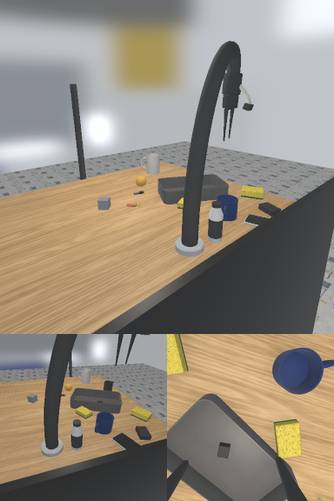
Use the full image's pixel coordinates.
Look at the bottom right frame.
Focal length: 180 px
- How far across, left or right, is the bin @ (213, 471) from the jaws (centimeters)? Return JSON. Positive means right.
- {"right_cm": -7.7}
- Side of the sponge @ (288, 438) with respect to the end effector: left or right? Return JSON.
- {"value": "right"}
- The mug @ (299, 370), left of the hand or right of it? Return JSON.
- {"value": "right"}
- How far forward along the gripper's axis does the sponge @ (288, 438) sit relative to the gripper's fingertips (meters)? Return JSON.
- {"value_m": 0.260}
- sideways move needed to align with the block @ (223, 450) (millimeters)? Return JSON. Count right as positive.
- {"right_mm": -44}
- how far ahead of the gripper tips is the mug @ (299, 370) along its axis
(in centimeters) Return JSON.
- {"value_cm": 27.8}
